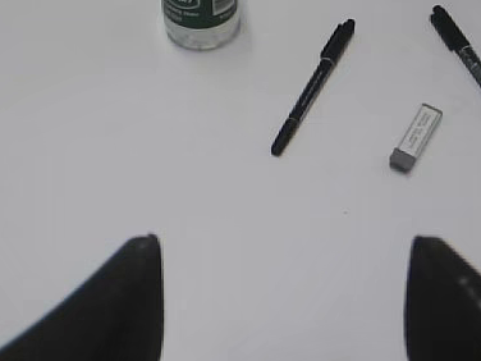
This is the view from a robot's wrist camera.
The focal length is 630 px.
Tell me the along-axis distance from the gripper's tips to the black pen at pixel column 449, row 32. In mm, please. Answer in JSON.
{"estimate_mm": 385}

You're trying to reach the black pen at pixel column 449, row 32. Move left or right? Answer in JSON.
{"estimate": "right"}

